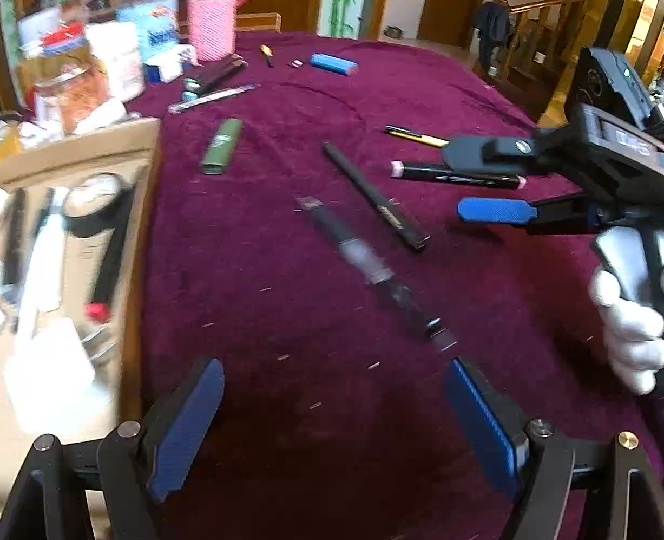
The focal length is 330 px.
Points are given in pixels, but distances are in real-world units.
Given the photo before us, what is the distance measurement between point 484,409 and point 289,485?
101 mm

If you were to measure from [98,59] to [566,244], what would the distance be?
0.56m

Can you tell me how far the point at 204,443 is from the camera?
13.6 cm

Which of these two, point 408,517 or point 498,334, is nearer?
point 408,517

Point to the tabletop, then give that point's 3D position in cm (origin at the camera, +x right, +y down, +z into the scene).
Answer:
(315, 423), at (-0.8, 7.5, 15.0)

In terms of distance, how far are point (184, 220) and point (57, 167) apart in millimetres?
173

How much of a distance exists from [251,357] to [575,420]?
0.20 metres

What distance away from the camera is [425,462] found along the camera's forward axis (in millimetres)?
141

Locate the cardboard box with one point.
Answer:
(39, 282)

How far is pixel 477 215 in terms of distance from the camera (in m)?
0.22

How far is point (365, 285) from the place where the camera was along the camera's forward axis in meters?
0.21

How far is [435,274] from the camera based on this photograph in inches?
8.59

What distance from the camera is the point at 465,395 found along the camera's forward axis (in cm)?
9.0

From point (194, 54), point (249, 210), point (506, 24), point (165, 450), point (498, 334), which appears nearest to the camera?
point (165, 450)

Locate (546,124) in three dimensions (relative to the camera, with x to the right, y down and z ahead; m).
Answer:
(1.482, -1.004, 1.786)

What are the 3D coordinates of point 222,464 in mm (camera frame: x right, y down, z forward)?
(-52, 91, 131)

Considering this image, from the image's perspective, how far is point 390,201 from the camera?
251 millimetres

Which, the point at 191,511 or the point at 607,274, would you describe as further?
the point at 607,274

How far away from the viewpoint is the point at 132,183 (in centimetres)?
23.6
